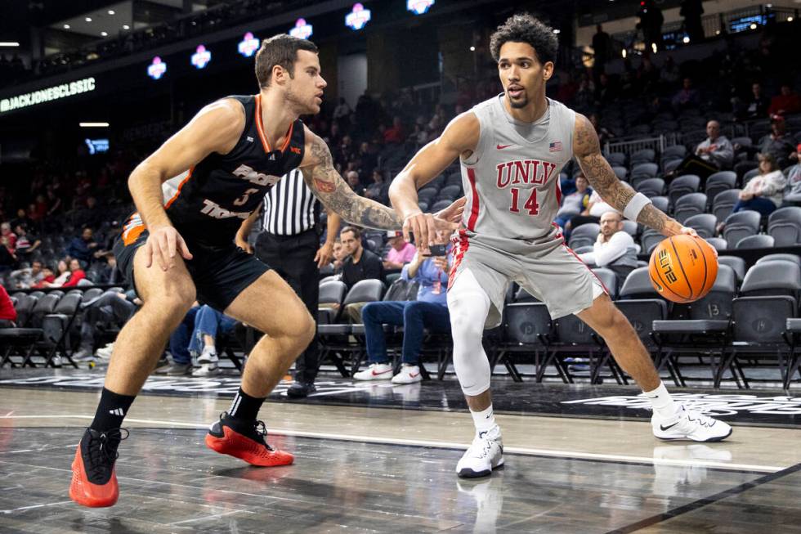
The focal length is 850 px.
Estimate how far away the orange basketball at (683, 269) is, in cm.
365.4
